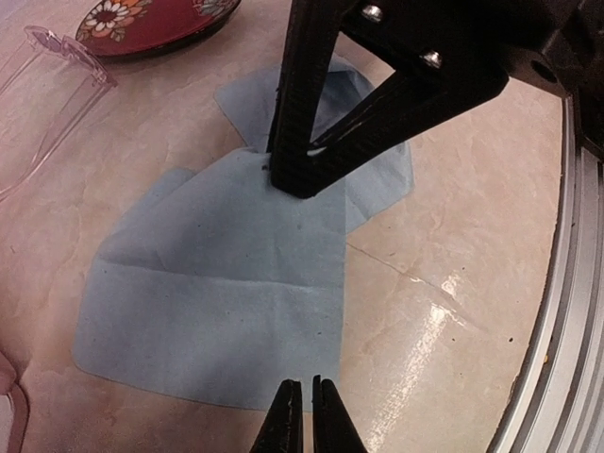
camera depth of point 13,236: 6.4 inches
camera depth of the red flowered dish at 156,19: 9.5 inches
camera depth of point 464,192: 7.4 inches
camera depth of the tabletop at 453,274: 6.6 inches
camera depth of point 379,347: 6.0 inches
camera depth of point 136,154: 7.4 inches
